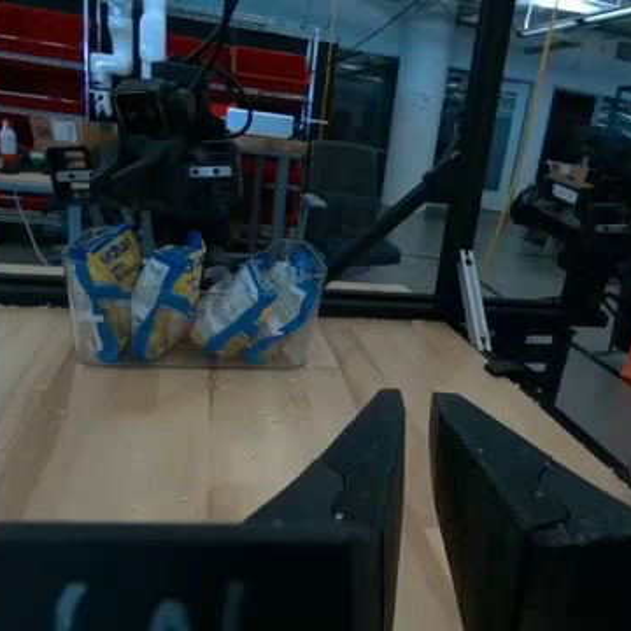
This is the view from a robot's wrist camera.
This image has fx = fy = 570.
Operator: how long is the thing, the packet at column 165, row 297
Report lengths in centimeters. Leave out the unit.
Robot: 12
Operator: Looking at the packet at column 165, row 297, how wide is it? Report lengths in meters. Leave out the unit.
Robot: 0.05
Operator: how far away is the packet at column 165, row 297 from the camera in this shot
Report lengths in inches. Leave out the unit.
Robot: 21
